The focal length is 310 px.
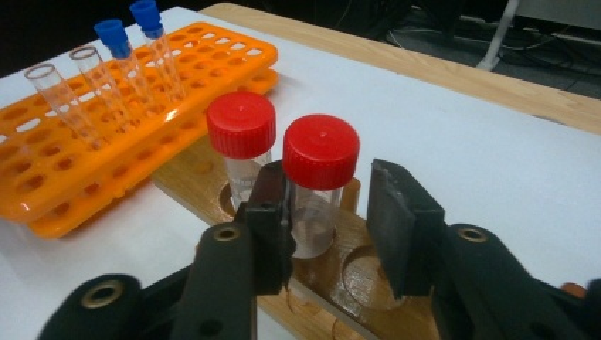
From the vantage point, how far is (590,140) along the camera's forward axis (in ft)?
0.845

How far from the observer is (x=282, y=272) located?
0.079 metres

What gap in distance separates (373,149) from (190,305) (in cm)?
23.1

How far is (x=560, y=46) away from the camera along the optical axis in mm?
1557

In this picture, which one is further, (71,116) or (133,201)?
(133,201)

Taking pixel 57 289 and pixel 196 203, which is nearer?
pixel 196 203

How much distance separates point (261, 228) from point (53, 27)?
1.122 m

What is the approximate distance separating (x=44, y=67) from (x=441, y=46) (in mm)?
1852

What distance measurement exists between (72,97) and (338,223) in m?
0.181

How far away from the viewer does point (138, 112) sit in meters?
0.235

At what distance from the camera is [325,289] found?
0.100 meters

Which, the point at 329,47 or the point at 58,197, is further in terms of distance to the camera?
the point at 329,47

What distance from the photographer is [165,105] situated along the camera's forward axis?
0.792 ft

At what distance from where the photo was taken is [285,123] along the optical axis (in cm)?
29.3

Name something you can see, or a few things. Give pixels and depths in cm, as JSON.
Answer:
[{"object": "red-capped tubes", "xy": [321, 184], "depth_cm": 8.1}]

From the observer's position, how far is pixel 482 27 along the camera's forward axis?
5.824ft

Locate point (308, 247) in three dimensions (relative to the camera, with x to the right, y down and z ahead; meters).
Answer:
(0.003, 0.026, 0.105)

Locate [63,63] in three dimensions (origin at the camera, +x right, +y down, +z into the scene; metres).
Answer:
(-0.308, -0.140, 0.397)
